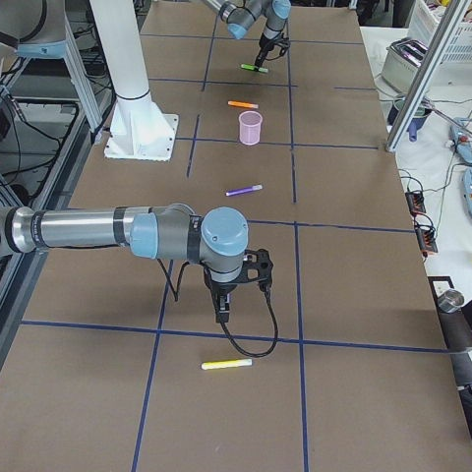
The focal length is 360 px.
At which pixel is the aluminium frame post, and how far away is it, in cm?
(433, 65), 113.0 cm
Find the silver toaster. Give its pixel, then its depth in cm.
(403, 57), 177.0 cm
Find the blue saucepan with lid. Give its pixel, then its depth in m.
(424, 108), 1.625 m
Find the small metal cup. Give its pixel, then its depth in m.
(450, 301), 1.088 m
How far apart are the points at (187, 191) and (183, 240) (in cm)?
75.5
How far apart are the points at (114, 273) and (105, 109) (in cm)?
65.6
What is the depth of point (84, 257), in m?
1.163
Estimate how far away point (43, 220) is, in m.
0.719
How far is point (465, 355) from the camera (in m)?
1.058
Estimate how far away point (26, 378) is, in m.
0.953
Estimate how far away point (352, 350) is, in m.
0.997
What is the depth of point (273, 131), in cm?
151.4
